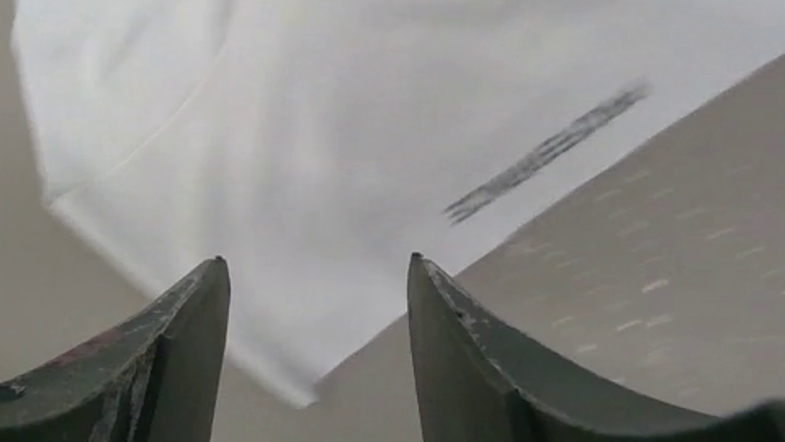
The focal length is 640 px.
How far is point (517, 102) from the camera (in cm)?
22.3
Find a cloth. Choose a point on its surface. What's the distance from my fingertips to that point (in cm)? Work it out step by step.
Where the fingertips would meet: at (317, 277), depth ≈ 14.9 cm
Cloth: at (336, 33), depth ≈ 21.3 cm
Forward = object depth - fingertip depth = 21.3 - 14.9 = 6.4 cm
Right of the fingertips ≈ 0.5 cm
Down from the fingertips ≈ -7.2 cm
Distance = √(forward² + right² + down²) = √(6.4² + 0.5² + (-7.2)²) = 9.6 cm
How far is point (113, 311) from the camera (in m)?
0.239
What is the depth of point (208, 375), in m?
0.124
